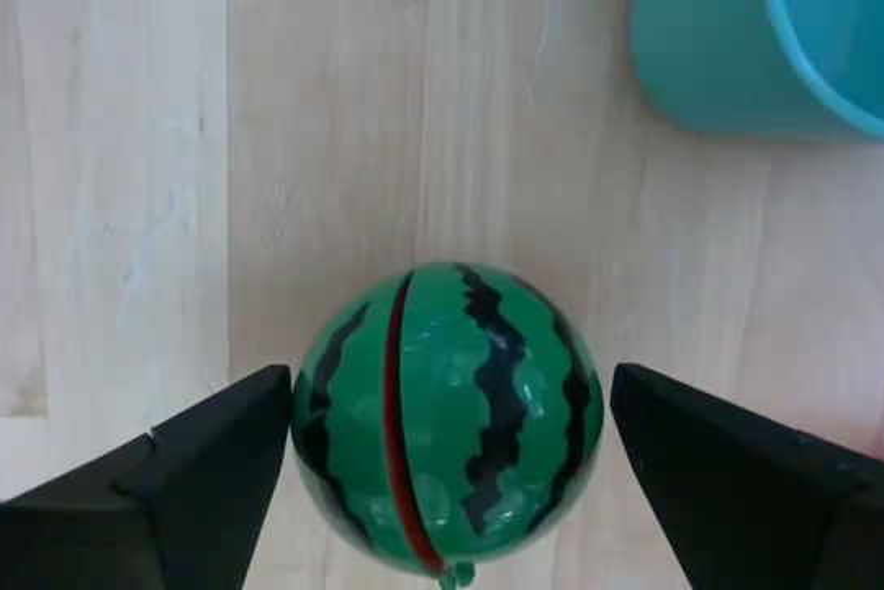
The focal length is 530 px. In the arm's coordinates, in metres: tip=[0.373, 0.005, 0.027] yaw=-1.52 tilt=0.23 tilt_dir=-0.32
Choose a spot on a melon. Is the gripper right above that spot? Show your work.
Melon: pixel (444, 417)
Spot straight below the gripper: (457, 392)
Gap right in the picture ≈ -0.006 m
Gap up in the picture ≈ 0.002 m
Picture right, in the arm's axes = (cos(yaw), sin(yaw)) = (cos(-1.52), sin(-1.52)) = (0.051, -0.999)
Picture up, in the arm's axes = (-sin(yaw), cos(yaw)) = (0.999, 0.051)
Move = gap right * picture right + gap up * picture up = -0.006 * (0.051, -0.999) + 0.002 * (0.999, 0.051) = (0.002, 0.006) m
New position = tip + move = (0.373, 0.005) + (0.002, 0.006) = (0.375, 0.011) m
Length of the move = sqrt(0.002^2 + 0.006^2) = 0.006 m
Lined up (within 0.02 m)? 0.006 < 0.02, so yes
